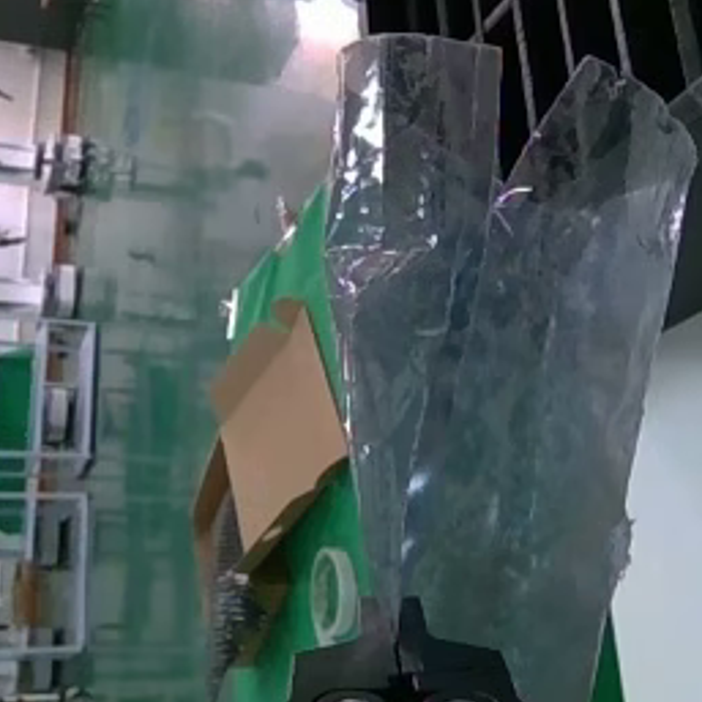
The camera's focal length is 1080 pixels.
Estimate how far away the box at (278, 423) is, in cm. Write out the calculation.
Actual span: about 32.3 cm
Edge pixels: (256, 583), (295, 302)
Apparent span = sqrt((295 - 256)^2 + (583 - 302)^2) = 284 px
Depth = focal length * actual span / apparent span = 1080 * 32.3 / 284 = 122.8 cm
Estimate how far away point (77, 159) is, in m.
7.778
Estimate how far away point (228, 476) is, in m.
1.367
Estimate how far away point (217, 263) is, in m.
4.472
